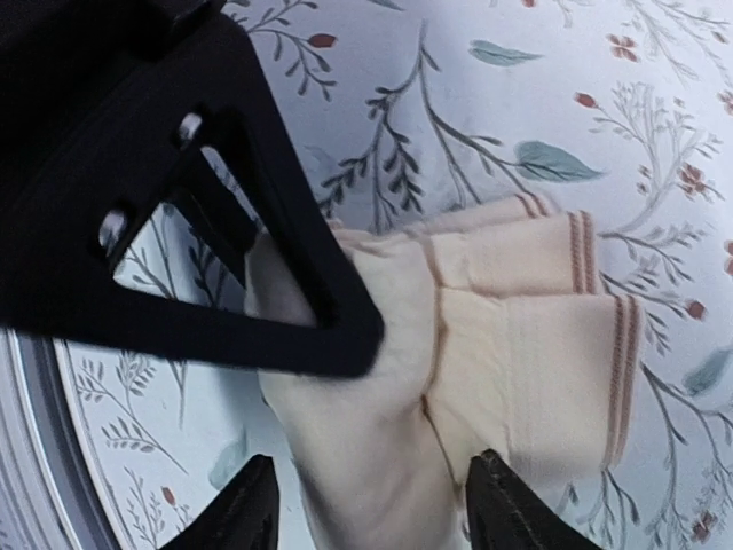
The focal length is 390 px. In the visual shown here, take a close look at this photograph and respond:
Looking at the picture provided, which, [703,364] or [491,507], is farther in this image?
[703,364]

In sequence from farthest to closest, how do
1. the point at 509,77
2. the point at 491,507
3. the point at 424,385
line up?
the point at 509,77 → the point at 424,385 → the point at 491,507

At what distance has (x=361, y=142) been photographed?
0.12 m

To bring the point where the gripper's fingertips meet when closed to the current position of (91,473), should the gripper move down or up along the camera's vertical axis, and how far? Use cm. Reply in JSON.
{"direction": "down", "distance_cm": 4.5}

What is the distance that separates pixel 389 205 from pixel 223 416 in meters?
0.09

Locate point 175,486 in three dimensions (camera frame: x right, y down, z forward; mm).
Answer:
(-76, 85, 125)

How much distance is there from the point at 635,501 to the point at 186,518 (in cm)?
17.0

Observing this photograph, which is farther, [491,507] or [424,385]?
[424,385]

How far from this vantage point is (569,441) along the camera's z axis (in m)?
0.08

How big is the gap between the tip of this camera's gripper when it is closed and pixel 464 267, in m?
0.06

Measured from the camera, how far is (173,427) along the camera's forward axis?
0.13 meters

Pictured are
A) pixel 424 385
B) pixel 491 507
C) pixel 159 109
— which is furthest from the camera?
pixel 424 385

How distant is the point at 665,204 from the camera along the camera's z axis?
0.349 feet

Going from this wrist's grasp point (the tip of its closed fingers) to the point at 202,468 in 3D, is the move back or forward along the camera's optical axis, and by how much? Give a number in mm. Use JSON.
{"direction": "forward", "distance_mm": 31}

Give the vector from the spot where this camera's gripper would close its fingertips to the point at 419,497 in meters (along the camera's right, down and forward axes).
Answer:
(0.013, 0.009, 0.001)

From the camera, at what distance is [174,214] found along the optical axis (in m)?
0.13

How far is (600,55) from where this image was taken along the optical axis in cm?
11.4

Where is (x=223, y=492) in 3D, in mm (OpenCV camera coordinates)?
(-31, 48, 71)

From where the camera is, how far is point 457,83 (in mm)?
122

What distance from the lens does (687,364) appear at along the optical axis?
3.95 inches

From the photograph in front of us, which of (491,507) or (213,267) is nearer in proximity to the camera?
(491,507)

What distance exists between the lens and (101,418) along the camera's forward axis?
0.13 meters

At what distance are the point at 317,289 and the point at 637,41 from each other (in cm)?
15.5

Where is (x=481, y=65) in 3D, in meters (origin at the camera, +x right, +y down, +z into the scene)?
(0.040, -0.073, 0.121)

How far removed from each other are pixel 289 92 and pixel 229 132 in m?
0.08

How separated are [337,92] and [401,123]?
0.03 m

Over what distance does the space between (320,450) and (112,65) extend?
0.09 metres
